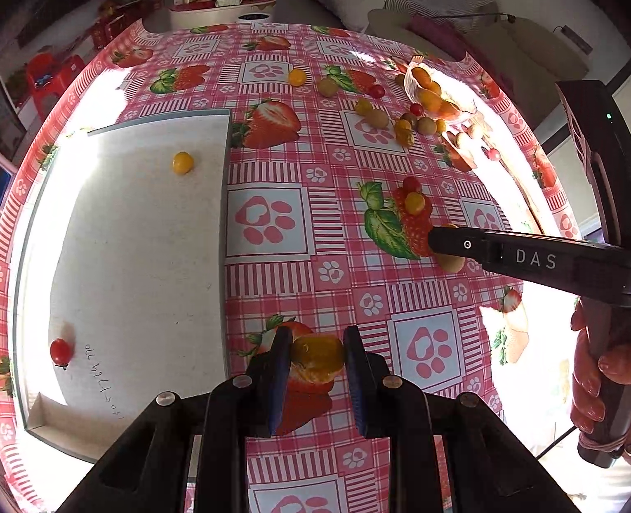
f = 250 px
[request] For this image, determine the depth of the tray at pixel x=151, y=242.
[reply] 17.0 cm
[request] Report the depth value at the point at x=116, y=152.
[reply] 19.2 cm
[request] Depth reading at the point at x=212, y=410?
[reply] 5.9 cm
[request] Check if the point at x=503, y=386 is closer to camera than the point at x=258, y=74.
[reply] yep
[request] From the camera, how far is the point at x=346, y=282?
[reply] 19.5 cm
[request] What's the depth to the point at x=362, y=166?
[reply] 24.1 cm
[request] Estimate the camera's range to the point at x=184, y=100.
[reply] 23.7 cm
[request] Taking depth into account, what's the distance between the point at x=184, y=100 and the tray at pixel x=151, y=242?
[reply] 19.2 cm
